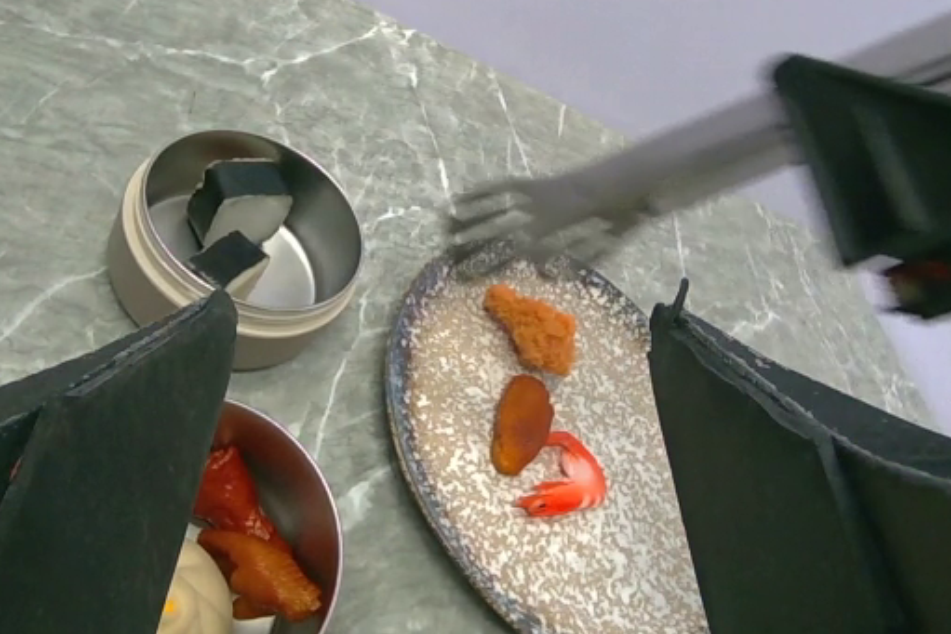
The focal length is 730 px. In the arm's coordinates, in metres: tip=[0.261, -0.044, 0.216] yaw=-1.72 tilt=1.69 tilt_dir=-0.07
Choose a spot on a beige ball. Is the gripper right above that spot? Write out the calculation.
Beige ball: at (194, 614)
Spot straight below the gripper: (141, 622)
Gap right in the image ≈ 0.007 m
Gap up in the image ≈ -0.009 m
Image right, in the arm's axes = (cos(yaw), sin(yaw)) = (cos(-1.72), sin(-1.72)) = (-0.149, -0.989)
Image up, in the arm's axes = (-sin(yaw), cos(yaw)) = (0.989, -0.149)
Move = gap right × image right + gap up × image up = 0.007 × (-0.149, -0.989) + (-0.009) × (0.989, -0.149) = (-0.010, -0.006) m
Goal = tip + move = (0.261, -0.044) + (-0.010, -0.006) = (0.251, -0.050) m
Length of the move = √((-0.010)² + (-0.006)²) = 0.012 m
Lined up (within 0.02 m)? 0.012 < 0.02, so yes
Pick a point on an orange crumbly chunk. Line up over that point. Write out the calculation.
Orange crumbly chunk: at (531, 328)
Spot straight below the gripper: (141, 622)
Gap right in the image ≈ 0.164 m
Gap up in the image ≈ 0.196 m
Image right, in the arm's axes = (cos(yaw), sin(yaw)) = (cos(-1.72), sin(-1.72)) = (-0.149, -0.989)
Image up, in the arm's axes = (-sin(yaw), cos(yaw)) = (0.989, -0.149)
Move = gap right × image right + gap up × image up = 0.164 × (-0.149, -0.989) + 0.196 × (0.989, -0.149) = (0.169, -0.191) m
Goal = tip + move = (0.261, -0.044) + (0.169, -0.191) = (0.430, -0.235) m
Length of the move = √(0.169² + (-0.191)²) = 0.255 m
Lined up before the move (within 0.02 m)? 0.255 ≥ 0.02, so no
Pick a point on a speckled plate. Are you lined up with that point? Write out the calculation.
Speckled plate: at (620, 595)
Spot straight below the gripper: (141, 622)
Gap right in the image ≈ 0.234 m
Gap up in the image ≈ 0.059 m
Image right, in the arm's axes = (cos(yaw), sin(yaw)) = (cos(-1.72), sin(-1.72)) = (-0.149, -0.989)
Image up, in the arm's axes = (-sin(yaw), cos(yaw)) = (0.989, -0.149)
Move = gap right × image right + gap up × image up = 0.234 × (-0.149, -0.989) + 0.059 × (0.989, -0.149) = (0.023, -0.240) m
Goal = tip + move = (0.261, -0.044) + (0.023, -0.240) = (0.284, -0.284) m
Length of the move = √(0.023² + (-0.240)²) = 0.241 m
Lined up (within 0.02 m)? 0.241 ≥ 0.02, so no
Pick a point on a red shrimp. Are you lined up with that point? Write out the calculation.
Red shrimp: at (574, 475)
Spot straight below the gripper: (141, 622)
Gap right in the image ≈ 0.200 m
Gap up in the image ≈ 0.115 m
Image right, in the arm's axes = (cos(yaw), sin(yaw)) = (cos(-1.72), sin(-1.72)) = (-0.149, -0.989)
Image up, in the arm's axes = (-sin(yaw), cos(yaw)) = (0.989, -0.149)
Move = gap right × image right + gap up × image up = 0.200 × (-0.149, -0.989) + 0.115 × (0.989, -0.149) = (0.084, -0.215) m
Goal = tip + move = (0.261, -0.044) + (0.084, -0.215) = (0.345, -0.259) m
Length of the move = √(0.084² + (-0.215)²) = 0.231 m
Lined up (within 0.02 m)? 0.231 ≥ 0.02, so no
